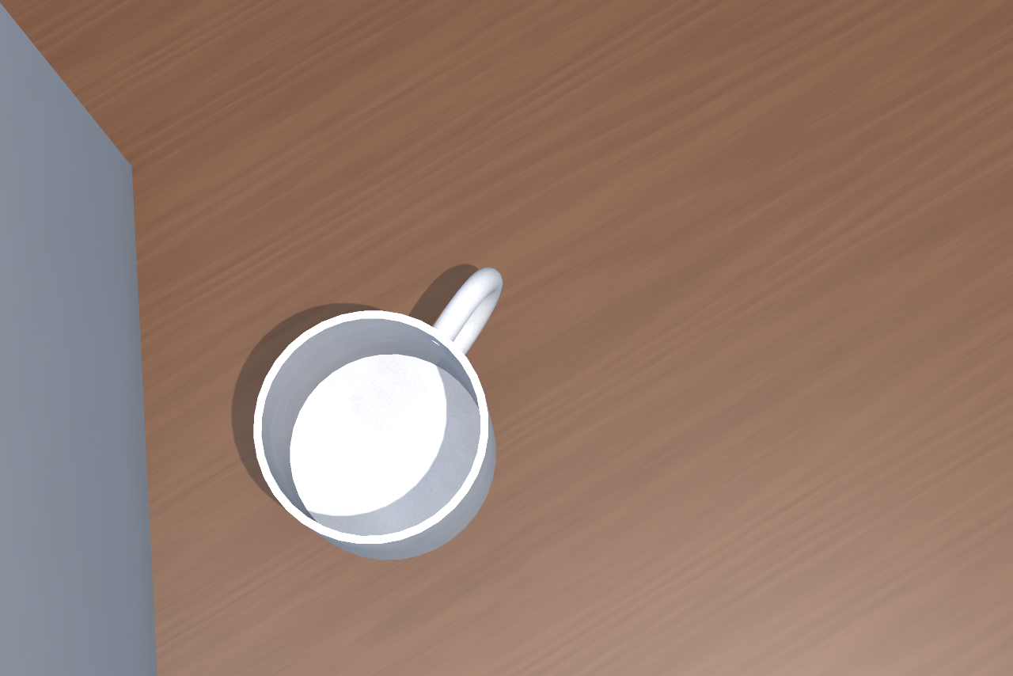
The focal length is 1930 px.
- depth to the mug seen at <382, 427>: 79.1 cm
- the mug seen at <382, 427> → the point at <624, 155> length: 15.3 cm
- range the point at <630, 145> to the point at <318, 449>: 18.3 cm
